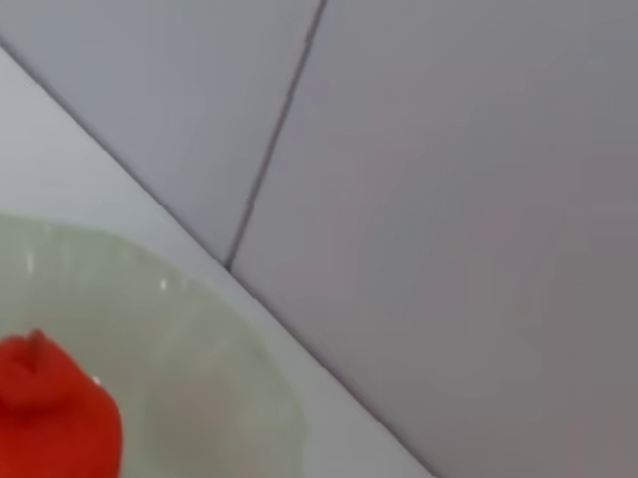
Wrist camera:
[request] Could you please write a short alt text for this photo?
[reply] A red object on a pale green plate beside plain grey panels.
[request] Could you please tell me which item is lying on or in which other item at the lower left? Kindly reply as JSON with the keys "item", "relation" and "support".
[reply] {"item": "red object", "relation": "on", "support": "pale green plate"}
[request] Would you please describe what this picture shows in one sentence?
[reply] A bright red object sits on a pale green plate at the lower left, with smooth grey and white panels separated by dark lines filling the rest of the view.
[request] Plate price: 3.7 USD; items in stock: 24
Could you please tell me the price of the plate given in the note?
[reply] The plate's price is 3.7 USD.
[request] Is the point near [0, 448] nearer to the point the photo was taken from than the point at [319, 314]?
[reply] Yes
